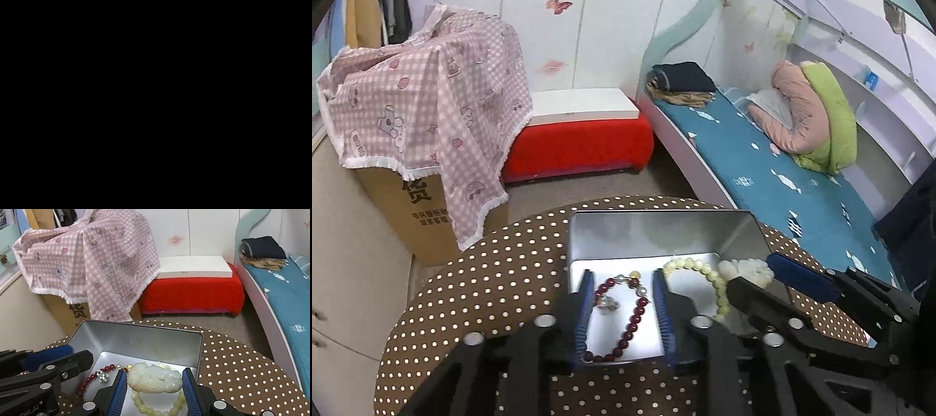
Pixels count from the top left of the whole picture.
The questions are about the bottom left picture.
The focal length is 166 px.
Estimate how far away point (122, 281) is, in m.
0.779
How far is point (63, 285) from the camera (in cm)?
65.1
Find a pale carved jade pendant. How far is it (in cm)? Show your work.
Pixel: (152, 377)
Endpoints: (153, 394), (155, 365)
Span in the image = sqrt((155 - 153)^2 + (394 - 365)^2) = 29 px
Physical span: about 2.2 cm
Distance from the camera = focal length * physical span / span in the image = 166 * 2.2 / 29 = 12.6 cm
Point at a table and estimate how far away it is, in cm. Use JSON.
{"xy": [249, 378], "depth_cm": 17.6}
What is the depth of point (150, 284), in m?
1.084
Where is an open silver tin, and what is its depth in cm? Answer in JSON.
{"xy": [134, 339], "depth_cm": 18.8}
